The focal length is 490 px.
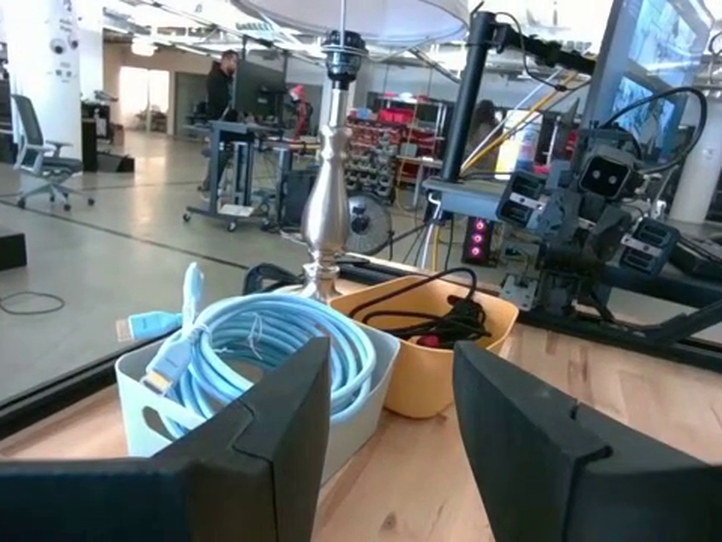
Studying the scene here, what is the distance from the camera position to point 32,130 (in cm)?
360.9

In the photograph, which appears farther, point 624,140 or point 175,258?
point 175,258

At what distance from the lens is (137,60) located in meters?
4.928

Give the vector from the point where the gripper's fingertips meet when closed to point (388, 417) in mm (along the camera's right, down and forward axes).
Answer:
(17, 112, 328)

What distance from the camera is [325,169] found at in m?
0.550

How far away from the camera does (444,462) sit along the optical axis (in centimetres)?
39.4

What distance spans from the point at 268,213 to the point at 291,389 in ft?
12.547

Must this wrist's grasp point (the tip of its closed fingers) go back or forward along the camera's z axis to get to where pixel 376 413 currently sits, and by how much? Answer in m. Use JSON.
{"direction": "forward", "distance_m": 0.294}

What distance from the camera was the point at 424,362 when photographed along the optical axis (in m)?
0.438

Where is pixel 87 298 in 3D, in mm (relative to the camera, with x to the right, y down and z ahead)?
(-1443, 147, 2523)

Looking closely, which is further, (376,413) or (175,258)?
(175,258)

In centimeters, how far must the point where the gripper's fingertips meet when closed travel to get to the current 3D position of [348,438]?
27.6

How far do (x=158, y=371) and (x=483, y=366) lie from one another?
25.3 centimetres

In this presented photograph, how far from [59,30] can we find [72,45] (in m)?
0.146

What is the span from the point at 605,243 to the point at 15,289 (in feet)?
9.465

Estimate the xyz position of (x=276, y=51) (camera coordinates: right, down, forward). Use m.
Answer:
(-0.744, -1.909, 4.237)

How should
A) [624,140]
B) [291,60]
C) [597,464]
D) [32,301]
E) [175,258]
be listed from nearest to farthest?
[597,464]
[624,140]
[32,301]
[175,258]
[291,60]

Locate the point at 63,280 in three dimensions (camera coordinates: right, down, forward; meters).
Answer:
(-1.685, 0.055, 2.702)

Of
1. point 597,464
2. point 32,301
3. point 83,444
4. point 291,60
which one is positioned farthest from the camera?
point 291,60

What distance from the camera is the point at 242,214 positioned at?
3.716 m

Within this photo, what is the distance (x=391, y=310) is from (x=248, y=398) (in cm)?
48.7

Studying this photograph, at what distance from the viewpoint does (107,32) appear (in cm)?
482.3

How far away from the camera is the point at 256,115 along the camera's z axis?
3619 millimetres

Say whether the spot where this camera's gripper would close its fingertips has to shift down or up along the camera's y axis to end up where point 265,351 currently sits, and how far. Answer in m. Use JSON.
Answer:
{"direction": "down", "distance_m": 0.055}

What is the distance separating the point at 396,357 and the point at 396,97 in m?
4.126

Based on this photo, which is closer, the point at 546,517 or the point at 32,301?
the point at 546,517

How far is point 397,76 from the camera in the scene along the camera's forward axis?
168.89 inches
